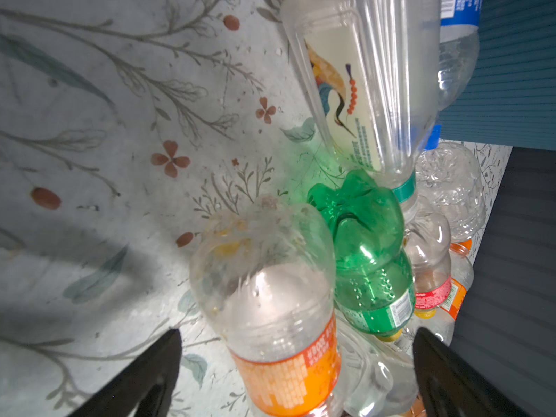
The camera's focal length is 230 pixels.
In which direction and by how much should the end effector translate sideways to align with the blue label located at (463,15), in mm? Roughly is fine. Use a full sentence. The lateral shift required before the jaws line up with the blue label located at (463,15) is 100mm to the right.
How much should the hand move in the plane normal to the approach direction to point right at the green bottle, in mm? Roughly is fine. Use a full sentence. The alignment correction needed for the green bottle in the gripper's own frame is 36mm to the right and 30mm up.
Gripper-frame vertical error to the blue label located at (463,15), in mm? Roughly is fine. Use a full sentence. The up/down offset of the blue label located at (463,15) from the tool axis, in the gripper frame, is 121mm up.
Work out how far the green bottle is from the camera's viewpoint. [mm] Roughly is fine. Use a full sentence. Along the camera's viewing axis, the green bottle is 127mm out.
